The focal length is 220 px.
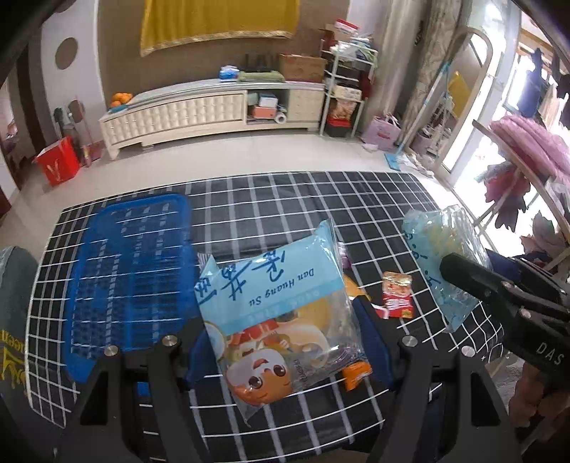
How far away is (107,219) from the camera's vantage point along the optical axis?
9.99 inches

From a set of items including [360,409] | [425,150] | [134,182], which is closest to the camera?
[360,409]

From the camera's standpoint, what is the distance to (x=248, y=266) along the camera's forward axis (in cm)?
10.0

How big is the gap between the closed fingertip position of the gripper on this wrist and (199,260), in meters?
0.265

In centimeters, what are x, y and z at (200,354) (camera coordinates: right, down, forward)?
(-3.6, 4.7, 7.5)

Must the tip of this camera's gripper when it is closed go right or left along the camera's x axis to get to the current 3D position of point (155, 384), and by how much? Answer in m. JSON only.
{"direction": "left", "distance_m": 0.043}

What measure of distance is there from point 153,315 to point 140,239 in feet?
0.553

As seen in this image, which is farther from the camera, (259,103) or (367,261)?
(259,103)

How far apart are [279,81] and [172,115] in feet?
2.598

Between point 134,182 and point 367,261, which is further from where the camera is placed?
point 134,182

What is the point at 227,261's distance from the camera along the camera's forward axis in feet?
1.210

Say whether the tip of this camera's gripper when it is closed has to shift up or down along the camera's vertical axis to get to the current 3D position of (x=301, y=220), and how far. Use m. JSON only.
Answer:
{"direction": "up", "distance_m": 0.071}

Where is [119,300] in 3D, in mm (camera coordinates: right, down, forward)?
(-299, 110, 290)

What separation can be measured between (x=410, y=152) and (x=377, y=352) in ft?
6.779

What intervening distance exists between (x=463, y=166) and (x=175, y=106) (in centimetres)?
225.6

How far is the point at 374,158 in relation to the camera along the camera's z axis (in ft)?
5.023

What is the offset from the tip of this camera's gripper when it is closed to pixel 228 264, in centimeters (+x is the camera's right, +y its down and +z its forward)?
(-10.4, 0.9, 23.6)

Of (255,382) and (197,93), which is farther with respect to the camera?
(197,93)

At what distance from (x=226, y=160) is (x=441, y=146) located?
95.91 inches

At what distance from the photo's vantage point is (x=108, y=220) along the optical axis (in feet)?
0.841

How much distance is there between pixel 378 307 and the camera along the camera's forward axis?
34.1 cm

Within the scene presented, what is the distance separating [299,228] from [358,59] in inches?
60.60

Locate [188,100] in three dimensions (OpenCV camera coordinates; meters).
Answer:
(-0.681, -0.940, 1.160)

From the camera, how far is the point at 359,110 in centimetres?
149.0

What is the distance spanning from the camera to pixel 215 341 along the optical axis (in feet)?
0.271

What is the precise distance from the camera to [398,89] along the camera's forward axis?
53.22 inches

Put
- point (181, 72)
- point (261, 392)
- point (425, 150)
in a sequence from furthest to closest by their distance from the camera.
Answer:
point (425, 150)
point (181, 72)
point (261, 392)
